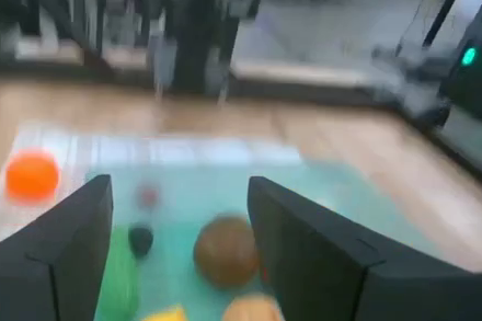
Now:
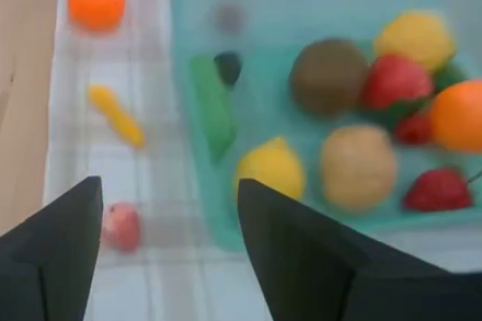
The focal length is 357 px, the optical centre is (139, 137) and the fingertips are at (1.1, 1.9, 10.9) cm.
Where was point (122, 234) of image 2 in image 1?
out of view
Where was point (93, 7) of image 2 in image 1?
[26, 179]
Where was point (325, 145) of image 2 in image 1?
[225, 317]
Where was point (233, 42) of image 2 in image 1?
[149, 217]
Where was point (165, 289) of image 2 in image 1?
out of view
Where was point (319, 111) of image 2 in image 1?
[219, 282]
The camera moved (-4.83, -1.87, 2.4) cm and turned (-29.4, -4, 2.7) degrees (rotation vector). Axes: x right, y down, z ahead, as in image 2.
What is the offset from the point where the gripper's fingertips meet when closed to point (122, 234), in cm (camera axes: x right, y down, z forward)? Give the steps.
In image 1: out of view, so can't triangulate
Depth: about 21.9 cm
Right of the camera = (x - centre x) * depth / focal length = (122 - 139) * 21.9 / 357 = -1.0 cm
Down from the camera = (y - centre y) * depth / focal length = (234 - 137) * 21.9 / 357 = 6.0 cm
Offset = (right, down, depth) - fingertips = (-1.0, 6.0, 21.9) - (1.1, 1.9, 10.9) = (-2.1, 4.1, 11.0) cm
Between the fingers? no
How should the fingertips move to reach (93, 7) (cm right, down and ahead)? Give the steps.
In image 1: (26, 179)
Lens distortion: small
With the camera's turn undone = (26, 179) rotated by (29.4, 4, -2.7) degrees = (44, -6)
Parallax in x = 44 - 93 = -49 px
Pixels from centre = 44 - 139 = -95 px
Depth = (focal length * move right - pixels from centre * move ahead) / parallax = (357 * (-4.83) - (-95) * 2.4) / (-49) = (-1724.31 - (-228)) / (-49) = -1496.31 / (-49) = 30.5 cm
Right of the camera: about -4.0 cm
Down from the camera: about -11.2 cm
Offset = (right, down, depth) - fingertips = (-4.0, -11.2, 30.5) - (1.1, 1.9, 10.9) = (-5.1, -13.1, 19.6) cm
Between the fingers? no
